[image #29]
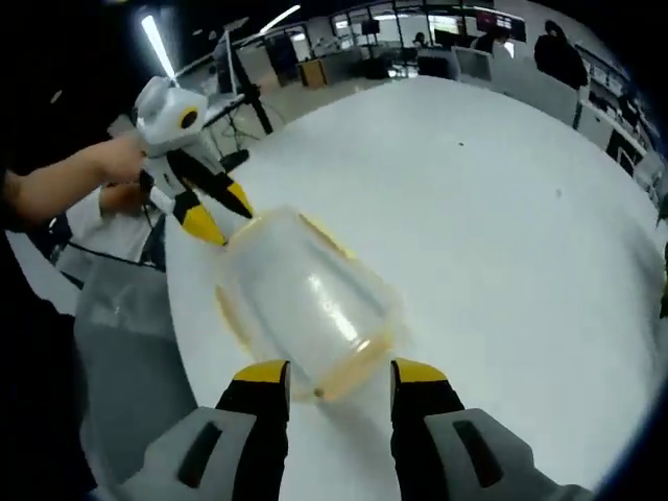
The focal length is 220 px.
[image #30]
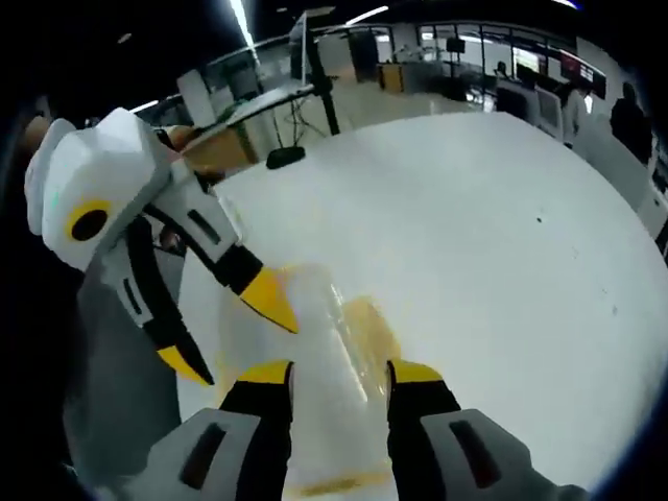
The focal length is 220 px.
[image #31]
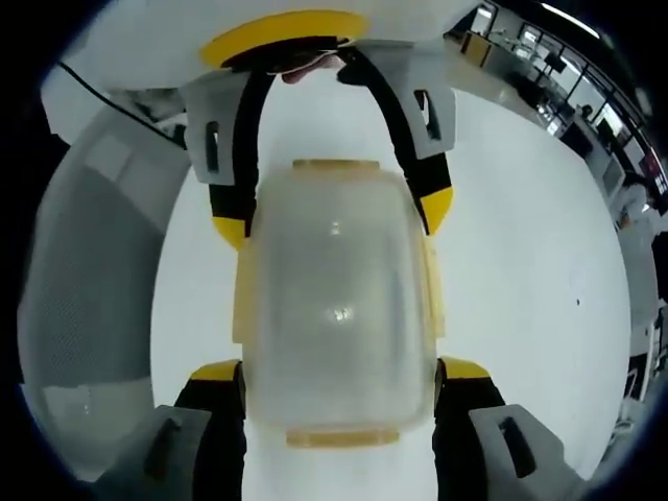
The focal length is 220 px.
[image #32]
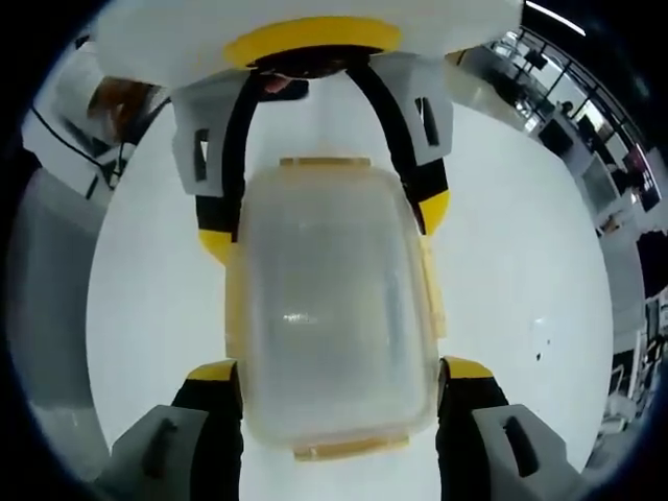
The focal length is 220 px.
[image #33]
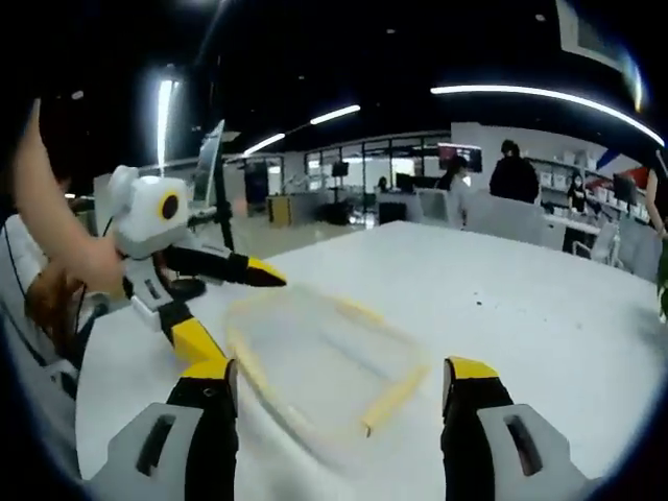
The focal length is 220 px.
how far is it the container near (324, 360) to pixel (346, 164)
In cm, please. ~461.1 cm.
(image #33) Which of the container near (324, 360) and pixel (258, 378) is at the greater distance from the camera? The container near (324, 360).
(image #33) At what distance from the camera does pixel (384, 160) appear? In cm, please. ~475.2 cm.
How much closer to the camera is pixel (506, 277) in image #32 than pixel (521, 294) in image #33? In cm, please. 9.9 cm.
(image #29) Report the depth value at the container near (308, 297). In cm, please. ~24.2 cm.
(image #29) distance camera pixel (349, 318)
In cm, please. ~21.8 cm.
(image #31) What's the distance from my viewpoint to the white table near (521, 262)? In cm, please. ~20.7 cm.
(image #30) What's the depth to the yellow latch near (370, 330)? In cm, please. ~21.3 cm.
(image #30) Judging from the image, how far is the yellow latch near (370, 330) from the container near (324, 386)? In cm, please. ~7.3 cm.
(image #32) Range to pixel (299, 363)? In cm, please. ~14.3 cm.
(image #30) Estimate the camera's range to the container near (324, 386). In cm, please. ~18.6 cm.
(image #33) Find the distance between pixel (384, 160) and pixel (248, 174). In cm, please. ~319.7 cm.
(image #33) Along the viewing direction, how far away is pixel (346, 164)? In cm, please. ~435.5 cm.
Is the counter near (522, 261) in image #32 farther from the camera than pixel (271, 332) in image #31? Yep.
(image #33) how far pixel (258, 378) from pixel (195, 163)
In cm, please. ~570.4 cm.
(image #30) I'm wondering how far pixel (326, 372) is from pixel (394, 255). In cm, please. ~15.5 cm.
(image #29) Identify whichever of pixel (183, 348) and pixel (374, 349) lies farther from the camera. Pixel (183, 348).
